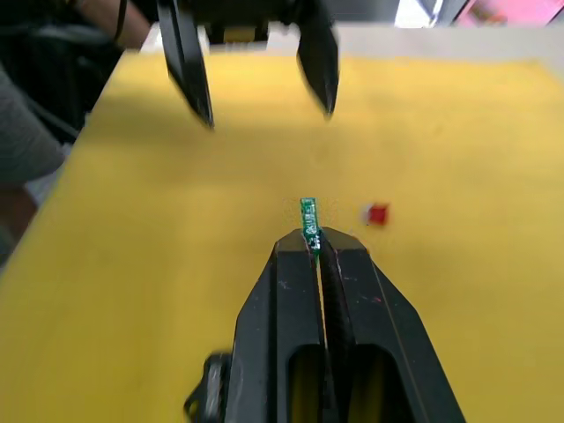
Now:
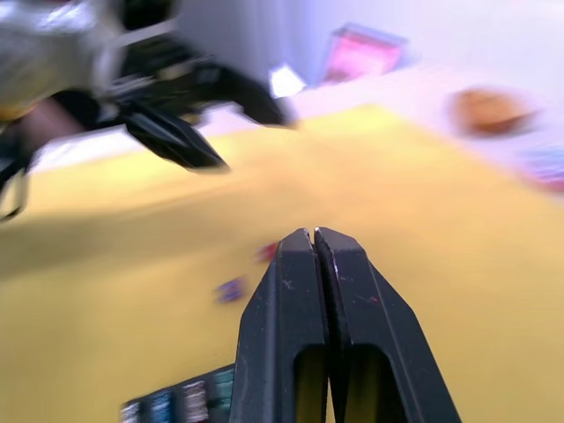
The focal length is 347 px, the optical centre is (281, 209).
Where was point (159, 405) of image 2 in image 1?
hidden
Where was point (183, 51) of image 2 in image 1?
out of view
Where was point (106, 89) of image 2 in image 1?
out of view
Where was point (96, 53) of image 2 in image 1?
out of view
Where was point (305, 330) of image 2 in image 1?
on the gripper
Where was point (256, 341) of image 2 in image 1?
on the gripper
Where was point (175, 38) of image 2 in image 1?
out of view
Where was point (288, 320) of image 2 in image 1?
on the gripper
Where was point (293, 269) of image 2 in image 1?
on the gripper
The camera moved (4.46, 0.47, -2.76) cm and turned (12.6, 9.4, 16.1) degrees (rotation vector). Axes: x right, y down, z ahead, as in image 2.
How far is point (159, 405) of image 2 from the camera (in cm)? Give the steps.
In image 1: hidden, so can't triangulate
Depth by eye ≈ 17.2 cm
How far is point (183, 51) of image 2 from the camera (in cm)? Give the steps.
In image 1: out of view, so can't triangulate
Depth by eye ≈ 21.7 cm
